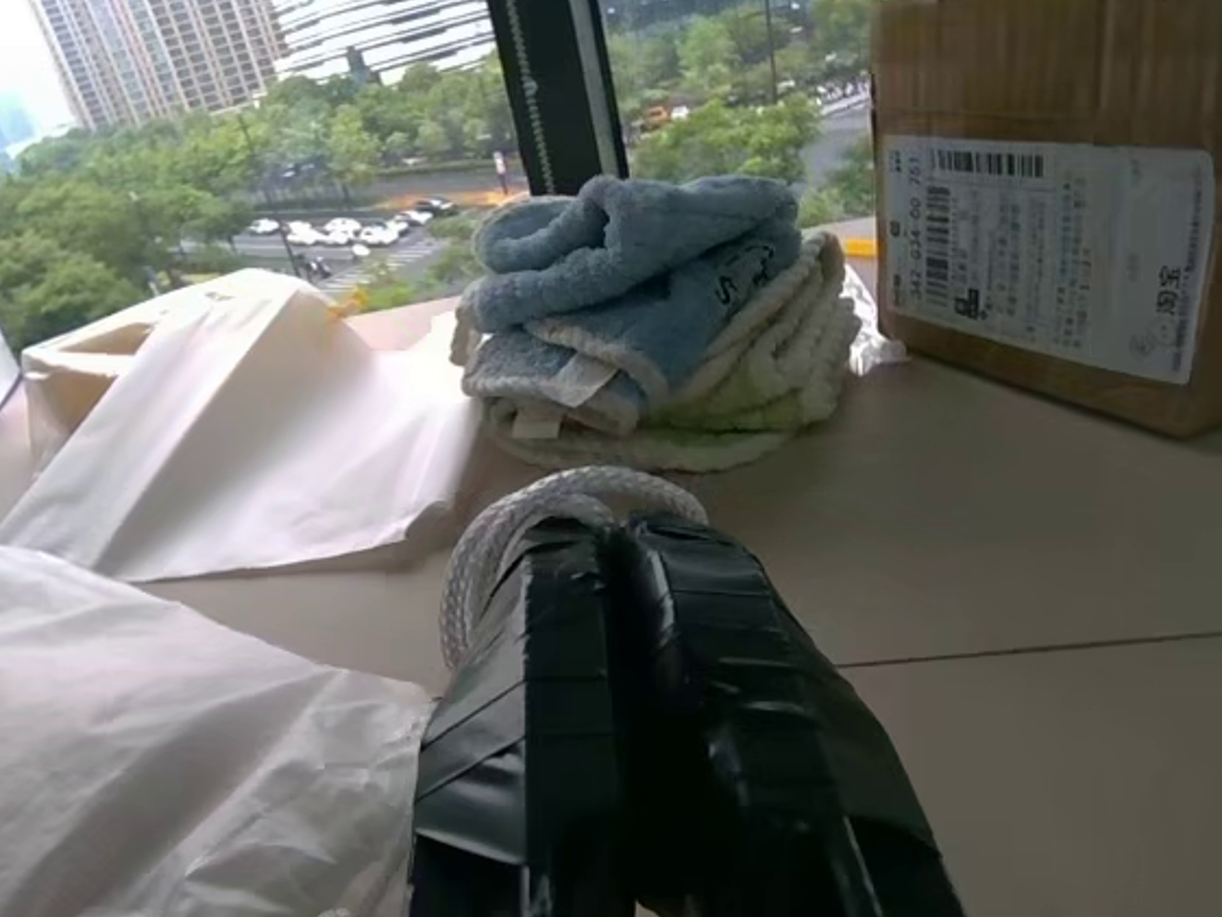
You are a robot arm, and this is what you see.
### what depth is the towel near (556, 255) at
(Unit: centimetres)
33.3 centimetres.

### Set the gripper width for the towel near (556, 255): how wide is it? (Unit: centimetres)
4.0 centimetres.

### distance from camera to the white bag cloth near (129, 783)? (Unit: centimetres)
15.6 centimetres.

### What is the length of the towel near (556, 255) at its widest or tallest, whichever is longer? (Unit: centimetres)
11.6 centimetres.

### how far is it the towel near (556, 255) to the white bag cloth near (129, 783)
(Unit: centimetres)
24.0 centimetres.

